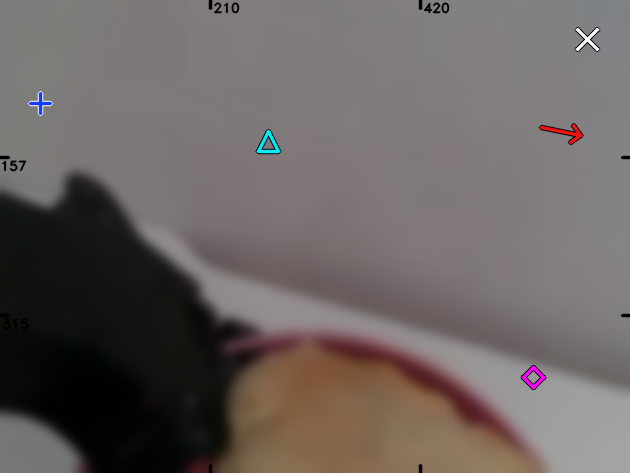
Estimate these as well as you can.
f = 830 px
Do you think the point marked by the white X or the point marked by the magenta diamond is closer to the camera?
The point marked by the white X.
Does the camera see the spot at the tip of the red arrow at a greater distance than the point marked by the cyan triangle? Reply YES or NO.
NO
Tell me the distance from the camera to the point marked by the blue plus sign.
It's about 52.9 cm away.
